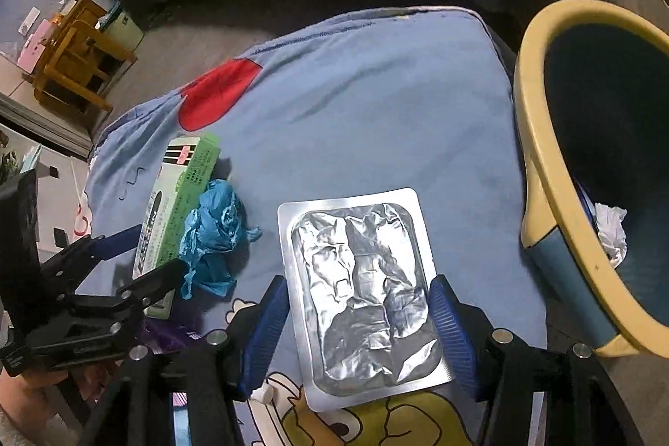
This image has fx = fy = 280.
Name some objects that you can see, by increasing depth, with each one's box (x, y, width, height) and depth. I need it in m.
- cardboard box: [133, 133, 87, 186], 0.143 m
- purple plastic wrapper: [142, 317, 60, 36], 0.144 m
- blue crumpled plastic wrapper: [179, 180, 83, 119], 0.145 m

